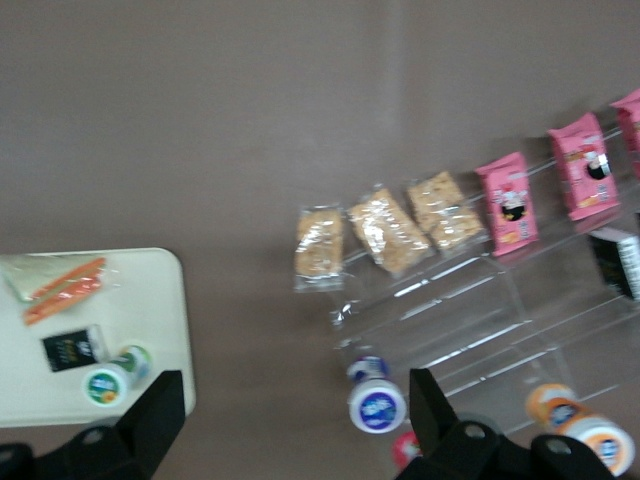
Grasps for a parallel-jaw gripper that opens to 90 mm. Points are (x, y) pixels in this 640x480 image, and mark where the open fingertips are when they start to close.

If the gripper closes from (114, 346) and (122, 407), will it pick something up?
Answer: Yes

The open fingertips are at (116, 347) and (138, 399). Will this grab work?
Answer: Yes

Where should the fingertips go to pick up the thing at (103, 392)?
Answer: [[97, 356], [137, 397]]

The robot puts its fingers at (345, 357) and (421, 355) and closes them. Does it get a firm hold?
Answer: No

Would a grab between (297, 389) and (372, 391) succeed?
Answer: No

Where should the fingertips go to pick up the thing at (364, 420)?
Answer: [[340, 402], [407, 389]]

